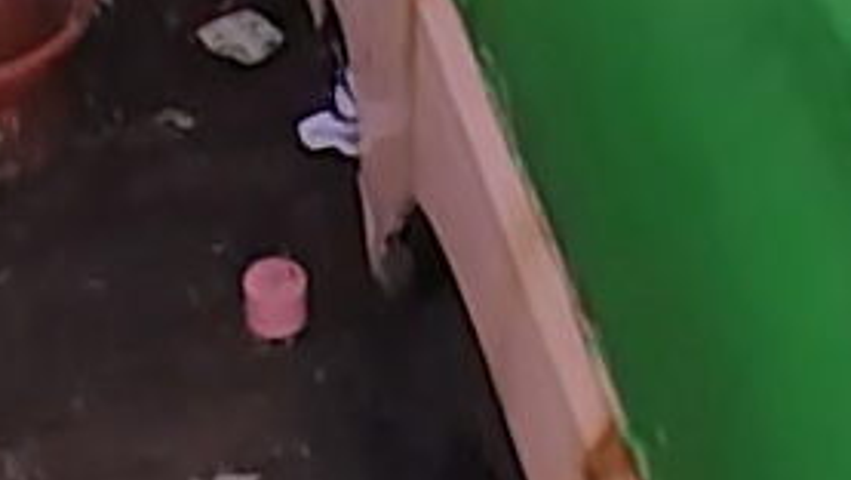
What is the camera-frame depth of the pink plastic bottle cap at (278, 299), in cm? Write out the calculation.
Opposite edges: (276, 255), (276, 343)
Actual size across the view ≈ 8.9 cm
Size in the image = 343 − 255 = 88 px
Focal length ≈ 1760 px
Distance from the camera = focal length × actual size / size in the image = 1760 × 8.9 / 88 = 178.0 cm
